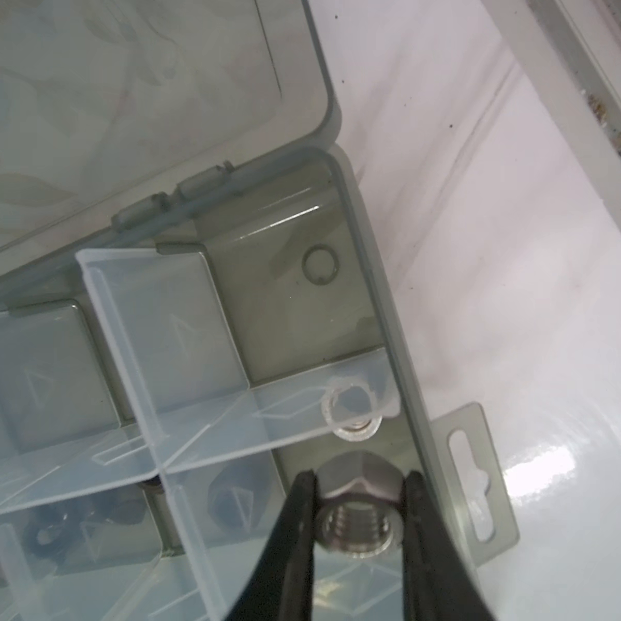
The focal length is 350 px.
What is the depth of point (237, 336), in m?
0.153
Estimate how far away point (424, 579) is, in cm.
6.3
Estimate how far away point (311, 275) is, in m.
0.145
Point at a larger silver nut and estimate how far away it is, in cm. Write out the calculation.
Position in the image: (359, 516)
Endpoints: (320, 504), (401, 504)
Size in pixels = 401 - 320 = 81 px
Physical size ≈ 2.0 cm
Distance from the camera = focal length * physical size / size in pixels = 350 * 2.0 / 81 = 8.6 cm
